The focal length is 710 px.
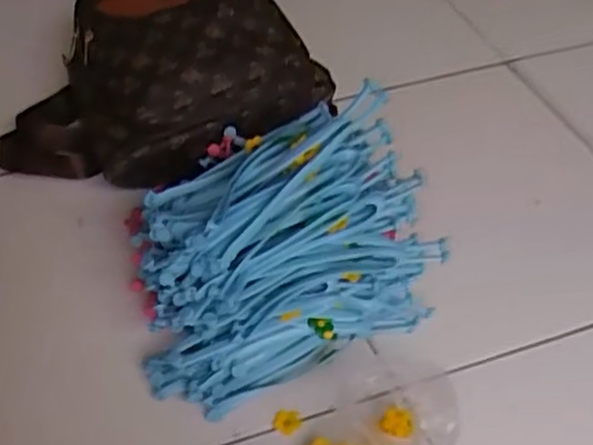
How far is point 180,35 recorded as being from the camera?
721mm

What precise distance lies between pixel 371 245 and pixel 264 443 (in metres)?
0.196

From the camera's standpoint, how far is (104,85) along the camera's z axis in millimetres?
731

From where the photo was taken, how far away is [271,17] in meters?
0.774

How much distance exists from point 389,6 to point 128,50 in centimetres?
63.4

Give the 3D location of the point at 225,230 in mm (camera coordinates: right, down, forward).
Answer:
(-59, 7, 581)

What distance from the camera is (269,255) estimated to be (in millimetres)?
609

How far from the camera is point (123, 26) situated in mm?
730

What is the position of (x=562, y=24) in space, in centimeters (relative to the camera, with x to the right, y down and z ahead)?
(39.2, -29.3, 118.3)

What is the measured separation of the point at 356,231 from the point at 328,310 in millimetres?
73

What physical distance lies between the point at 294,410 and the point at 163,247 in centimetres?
19.0

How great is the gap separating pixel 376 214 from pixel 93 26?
37.0 centimetres

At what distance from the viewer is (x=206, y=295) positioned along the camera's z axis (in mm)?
580

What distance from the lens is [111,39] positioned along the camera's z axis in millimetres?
738

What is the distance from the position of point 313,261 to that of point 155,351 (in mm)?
167

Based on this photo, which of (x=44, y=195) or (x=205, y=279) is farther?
(x=44, y=195)

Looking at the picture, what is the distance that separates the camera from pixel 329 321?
63.5 centimetres

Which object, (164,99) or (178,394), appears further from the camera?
(164,99)

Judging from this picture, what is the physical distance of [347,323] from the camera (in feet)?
2.101

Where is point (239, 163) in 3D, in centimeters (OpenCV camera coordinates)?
(-5.2, -5.2, 63.6)

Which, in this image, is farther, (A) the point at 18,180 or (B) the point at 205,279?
(A) the point at 18,180
